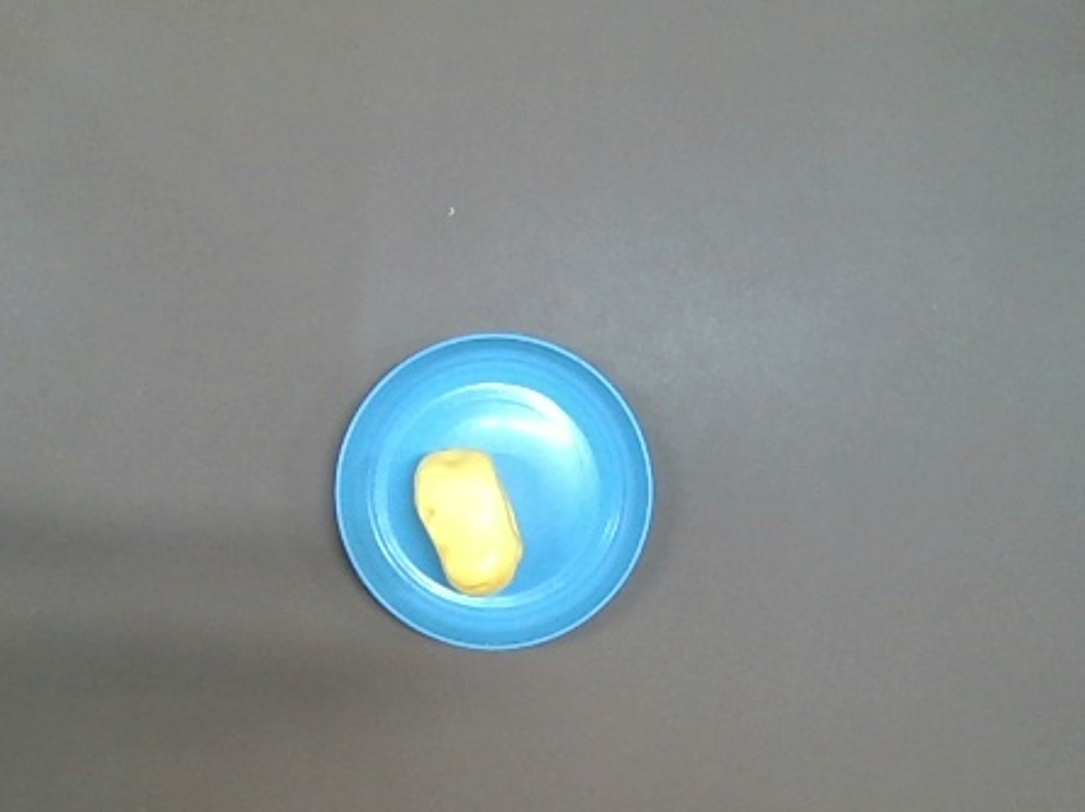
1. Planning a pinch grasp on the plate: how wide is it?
7.7 inches.
